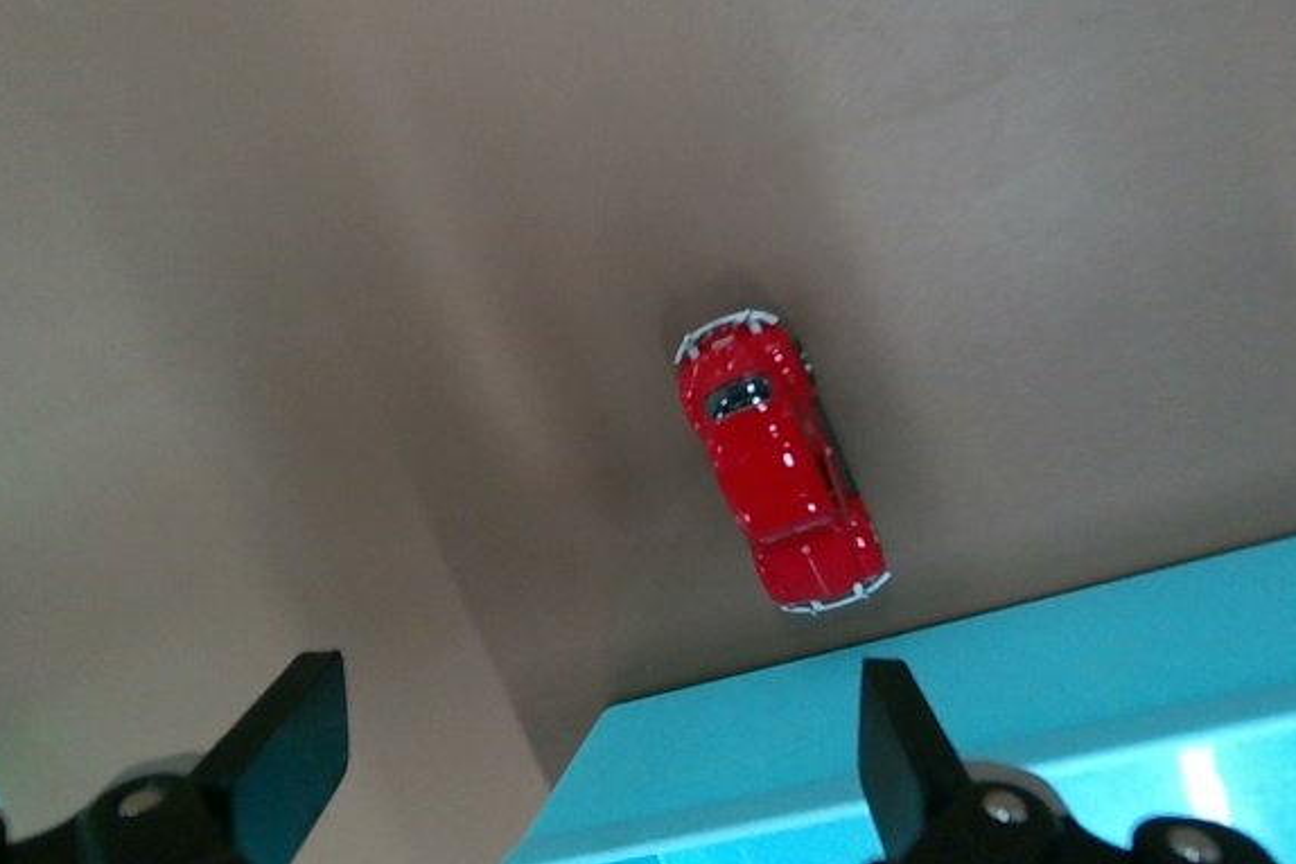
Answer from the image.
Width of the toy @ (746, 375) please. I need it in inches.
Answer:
I'd say 1.8 inches.
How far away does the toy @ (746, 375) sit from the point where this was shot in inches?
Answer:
Somewhere near 11.7 inches.
